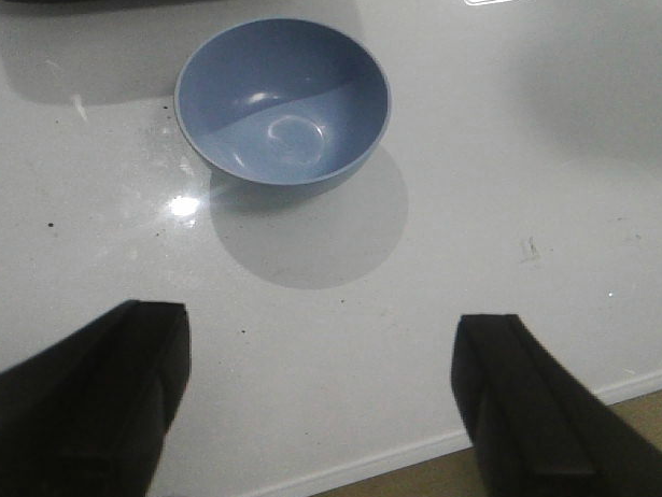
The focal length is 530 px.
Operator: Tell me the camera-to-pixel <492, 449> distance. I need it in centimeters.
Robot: 8.8 cm
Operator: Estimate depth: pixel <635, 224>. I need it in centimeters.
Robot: 36.7 cm
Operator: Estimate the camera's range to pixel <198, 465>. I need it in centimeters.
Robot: 28.7 cm
